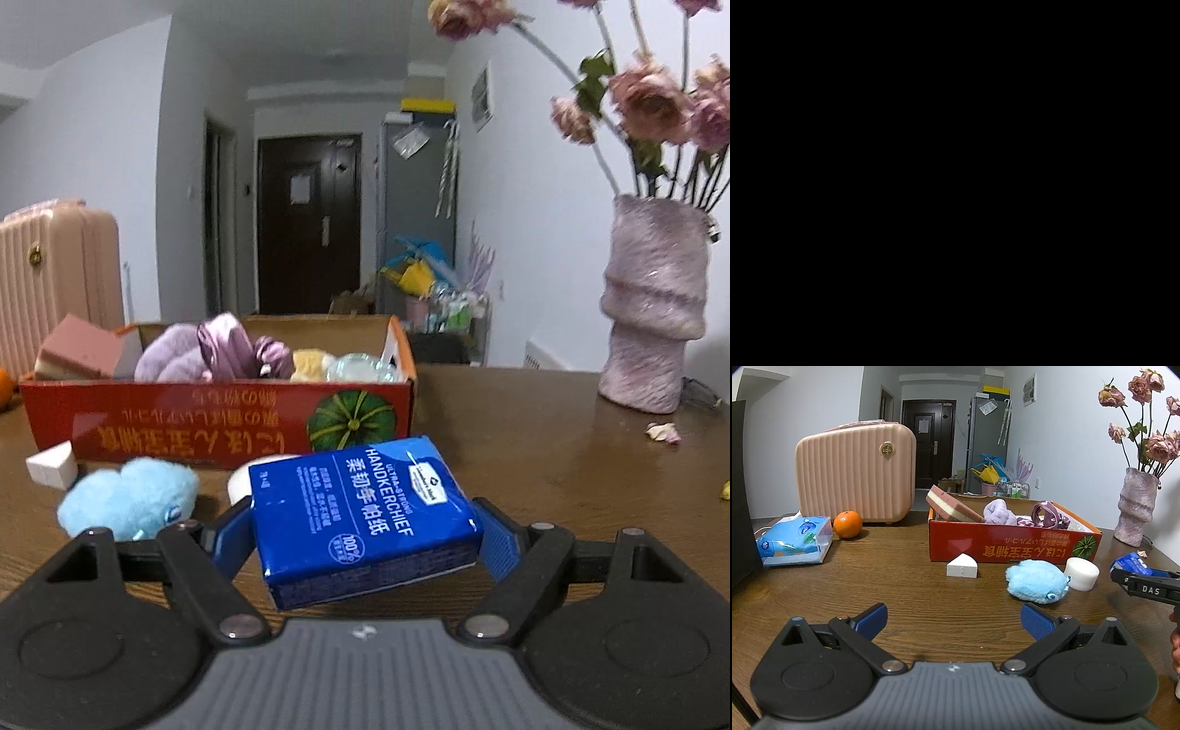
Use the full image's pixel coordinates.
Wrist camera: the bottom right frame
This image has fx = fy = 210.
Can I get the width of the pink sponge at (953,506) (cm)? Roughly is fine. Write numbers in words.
three centimetres
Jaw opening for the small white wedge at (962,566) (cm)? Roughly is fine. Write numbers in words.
four centimetres
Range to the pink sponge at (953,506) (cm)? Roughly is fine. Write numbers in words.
thirty-one centimetres
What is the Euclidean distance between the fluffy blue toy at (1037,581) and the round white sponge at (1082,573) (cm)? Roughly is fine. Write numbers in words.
ten centimetres
